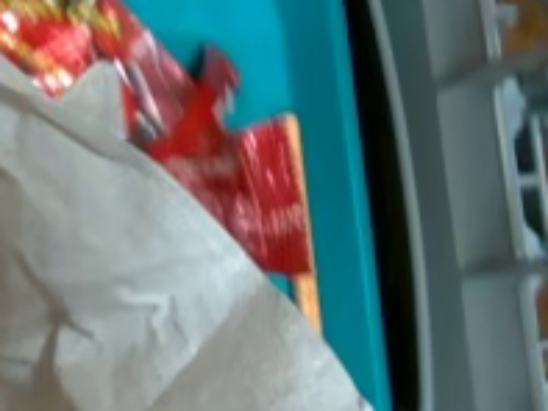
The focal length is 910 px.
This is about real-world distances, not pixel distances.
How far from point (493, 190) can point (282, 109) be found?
2.95 inches

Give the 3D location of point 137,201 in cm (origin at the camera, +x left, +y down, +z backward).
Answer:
(1.7, 0.0, -11.1)

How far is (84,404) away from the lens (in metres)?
0.107

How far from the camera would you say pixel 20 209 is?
4.32 inches

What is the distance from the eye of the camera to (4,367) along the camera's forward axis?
0.369ft

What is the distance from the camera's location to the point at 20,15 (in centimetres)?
24.2

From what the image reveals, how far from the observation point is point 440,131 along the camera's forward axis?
0.857ft

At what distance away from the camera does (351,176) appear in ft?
0.942

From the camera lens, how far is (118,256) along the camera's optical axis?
0.110m

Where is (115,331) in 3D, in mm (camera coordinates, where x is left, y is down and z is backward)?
(20, 16, -110)

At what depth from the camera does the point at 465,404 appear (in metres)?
0.259

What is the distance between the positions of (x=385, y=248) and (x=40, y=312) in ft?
0.615

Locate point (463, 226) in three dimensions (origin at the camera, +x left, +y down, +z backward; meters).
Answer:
(-0.051, 0.006, -0.257)

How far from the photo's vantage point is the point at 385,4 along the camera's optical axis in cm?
27.6
